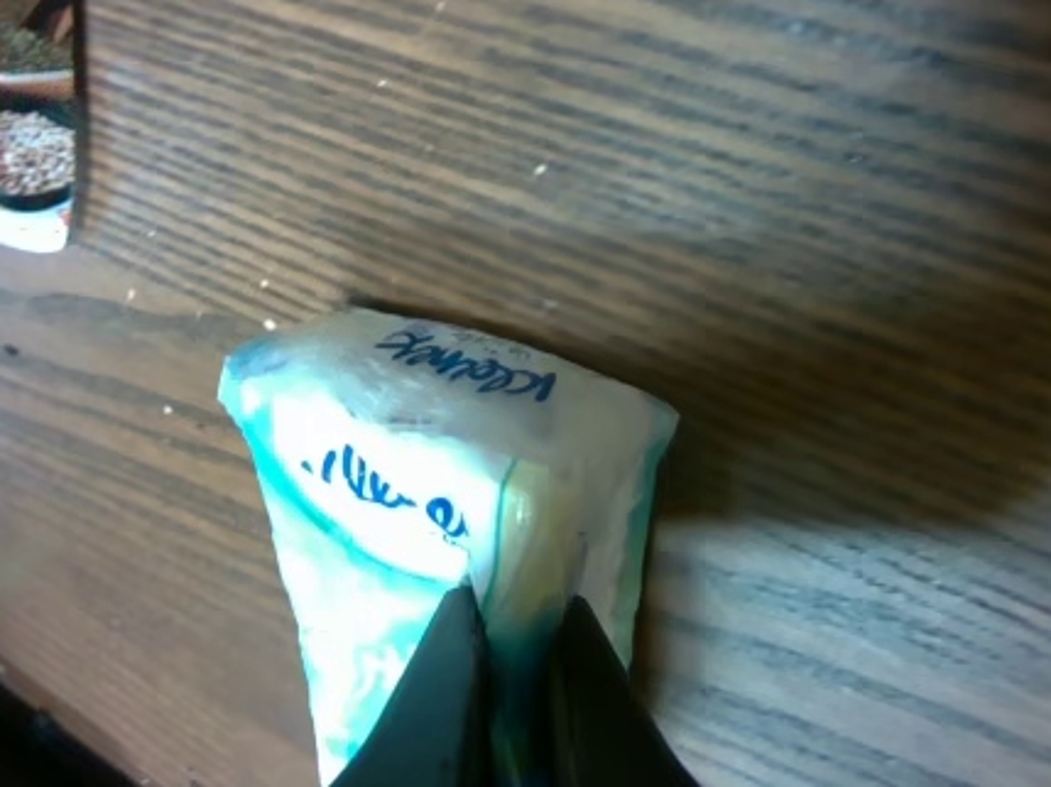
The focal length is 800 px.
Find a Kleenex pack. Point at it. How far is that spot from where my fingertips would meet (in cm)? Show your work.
Where the fingertips would meet: at (540, 634), depth ≈ 9.5 cm
Kleenex pack: at (459, 454), depth ≈ 8.3 cm
Forward = object depth − fingertip depth = 8.3 − 9.5 = -1.2 cm
Right of the fingertips ≈ -0.8 cm
Down from the fingertips ≈ -2.3 cm
Total distance = √(forward² + right² + down²) = √((-1.2)² + (-0.8)² + (-2.3)²) = 2.7 cm
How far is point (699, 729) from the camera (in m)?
0.118
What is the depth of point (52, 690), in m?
0.254
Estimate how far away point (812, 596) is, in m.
0.098
